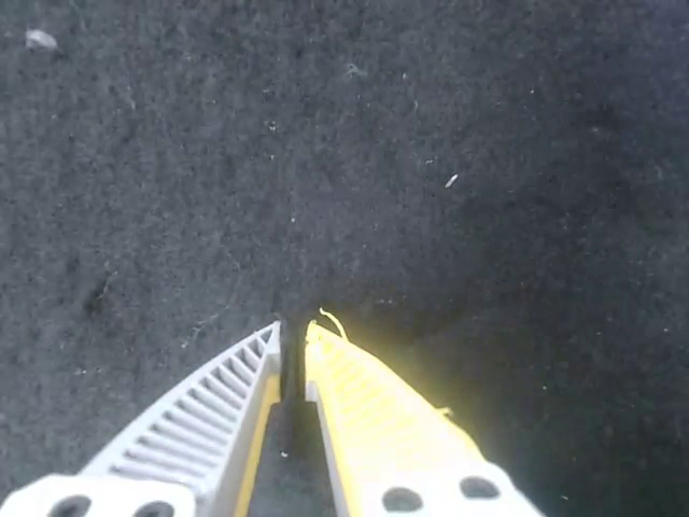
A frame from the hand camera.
Q1. So how far is the spot at pixel 135,343 from the spot at pixel 164,317? (in inches)
A1. 0.5 in.

Q2. So how far is the spot at pixel 166,47 from the spot at pixel 81,111? (in inches)
A2. 1.3 in.

Q3. So how far is the spot at pixel 159,280 from the spot at pixel 322,198? (in inches)
A3. 2.1 in.

